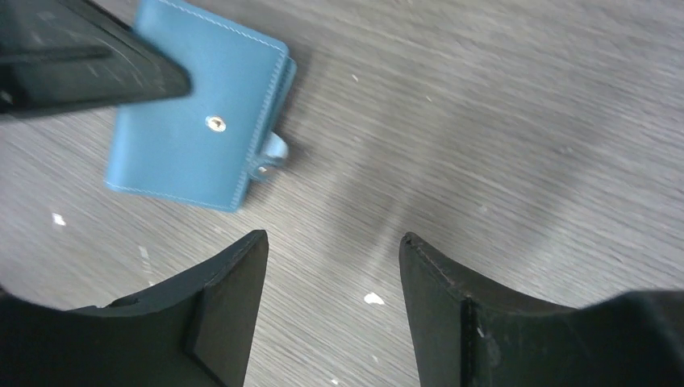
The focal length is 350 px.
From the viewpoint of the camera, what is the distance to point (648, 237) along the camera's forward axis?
6.36 inches

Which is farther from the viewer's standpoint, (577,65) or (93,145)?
(93,145)

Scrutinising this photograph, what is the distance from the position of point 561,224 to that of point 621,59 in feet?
0.266

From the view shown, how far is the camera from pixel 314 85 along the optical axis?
211mm

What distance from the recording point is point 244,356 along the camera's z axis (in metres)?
0.117

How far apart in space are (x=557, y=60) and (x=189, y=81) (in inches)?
7.18

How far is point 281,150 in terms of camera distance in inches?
8.19

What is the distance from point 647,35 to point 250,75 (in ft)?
0.617

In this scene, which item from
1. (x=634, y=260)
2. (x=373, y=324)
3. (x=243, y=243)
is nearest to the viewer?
(x=243, y=243)

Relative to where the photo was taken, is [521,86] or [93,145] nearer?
[521,86]

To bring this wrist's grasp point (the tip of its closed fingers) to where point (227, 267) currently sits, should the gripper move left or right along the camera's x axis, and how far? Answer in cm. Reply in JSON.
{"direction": "left", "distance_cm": 2.9}

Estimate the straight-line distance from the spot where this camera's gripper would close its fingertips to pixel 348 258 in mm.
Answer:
67

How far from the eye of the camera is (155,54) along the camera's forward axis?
16.2 cm

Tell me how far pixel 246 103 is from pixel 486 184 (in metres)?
0.136

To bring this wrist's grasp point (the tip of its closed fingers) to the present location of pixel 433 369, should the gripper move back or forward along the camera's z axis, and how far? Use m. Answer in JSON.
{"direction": "back", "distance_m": 0.052}

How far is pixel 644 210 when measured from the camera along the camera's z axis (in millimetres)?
161

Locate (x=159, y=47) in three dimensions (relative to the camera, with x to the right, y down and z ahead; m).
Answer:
(-0.085, -0.072, 0.166)

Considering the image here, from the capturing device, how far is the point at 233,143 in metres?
0.195

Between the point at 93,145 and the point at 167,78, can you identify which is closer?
the point at 167,78

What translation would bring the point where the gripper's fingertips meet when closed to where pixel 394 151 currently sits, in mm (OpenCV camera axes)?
(35, -44, 49)

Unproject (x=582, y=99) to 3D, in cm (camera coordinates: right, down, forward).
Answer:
(11.8, -4.7, 16.6)

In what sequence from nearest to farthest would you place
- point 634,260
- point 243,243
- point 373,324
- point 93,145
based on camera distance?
point 243,243 → point 634,260 → point 373,324 → point 93,145

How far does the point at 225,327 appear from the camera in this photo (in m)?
0.096

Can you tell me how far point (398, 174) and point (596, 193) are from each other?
96mm

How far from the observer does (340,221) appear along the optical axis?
21.2 centimetres

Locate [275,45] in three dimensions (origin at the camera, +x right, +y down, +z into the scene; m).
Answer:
(-0.033, -0.080, 0.183)

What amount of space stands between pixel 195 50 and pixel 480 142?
152 mm
